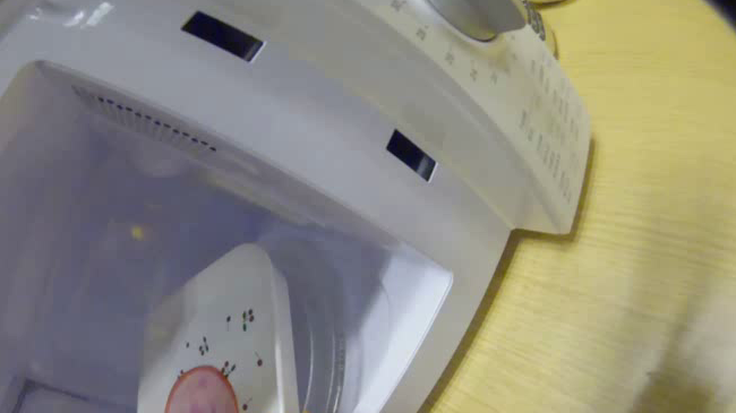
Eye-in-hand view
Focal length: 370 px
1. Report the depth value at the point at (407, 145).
136 millimetres
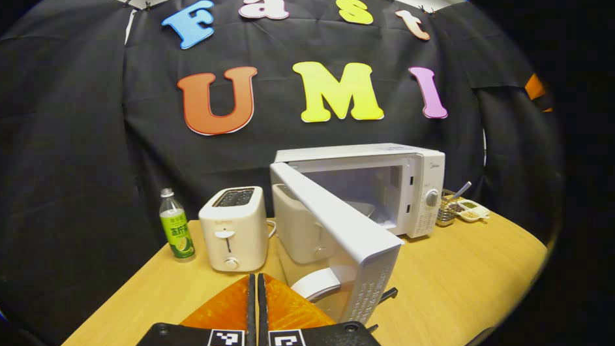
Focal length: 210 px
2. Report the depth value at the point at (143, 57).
534 millimetres
